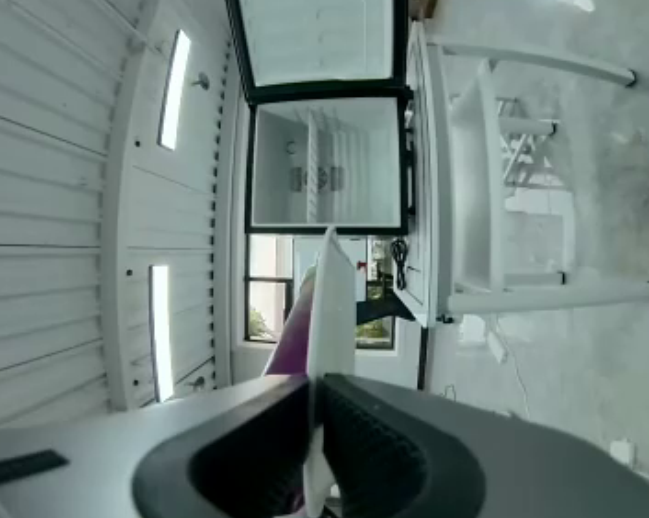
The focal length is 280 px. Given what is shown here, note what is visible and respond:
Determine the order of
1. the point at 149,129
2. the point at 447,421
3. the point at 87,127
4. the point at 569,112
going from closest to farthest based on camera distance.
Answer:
the point at 447,421 < the point at 569,112 < the point at 87,127 < the point at 149,129

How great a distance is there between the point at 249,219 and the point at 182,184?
2621mm

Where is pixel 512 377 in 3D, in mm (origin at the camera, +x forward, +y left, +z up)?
(1394, -1097, -706)

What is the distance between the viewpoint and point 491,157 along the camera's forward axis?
0.659 m

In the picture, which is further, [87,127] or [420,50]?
[87,127]

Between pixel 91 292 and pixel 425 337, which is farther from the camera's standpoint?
pixel 425 337

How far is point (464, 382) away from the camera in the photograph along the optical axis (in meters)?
2.078

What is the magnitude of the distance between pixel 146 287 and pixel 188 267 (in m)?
0.734

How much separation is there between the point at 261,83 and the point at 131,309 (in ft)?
7.682

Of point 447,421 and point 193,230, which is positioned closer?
point 447,421

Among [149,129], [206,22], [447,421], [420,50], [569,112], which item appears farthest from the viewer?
[206,22]

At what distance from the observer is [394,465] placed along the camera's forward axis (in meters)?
0.072

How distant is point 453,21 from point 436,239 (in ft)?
9.217

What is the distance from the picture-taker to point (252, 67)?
65.6 cm

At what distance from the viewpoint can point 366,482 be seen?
8.4 cm

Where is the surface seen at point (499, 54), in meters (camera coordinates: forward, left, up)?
(0.580, -0.486, 0.560)

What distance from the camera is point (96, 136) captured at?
1.655 metres

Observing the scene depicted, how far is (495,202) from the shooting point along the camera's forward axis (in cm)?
66.4

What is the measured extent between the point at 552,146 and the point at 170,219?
319.5 centimetres

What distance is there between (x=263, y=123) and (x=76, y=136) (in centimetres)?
178.2

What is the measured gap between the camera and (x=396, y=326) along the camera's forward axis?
137.26 inches

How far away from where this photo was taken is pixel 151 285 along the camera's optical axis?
199.7 cm

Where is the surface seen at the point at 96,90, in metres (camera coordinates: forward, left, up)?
(1.556, 1.761, 1.277)
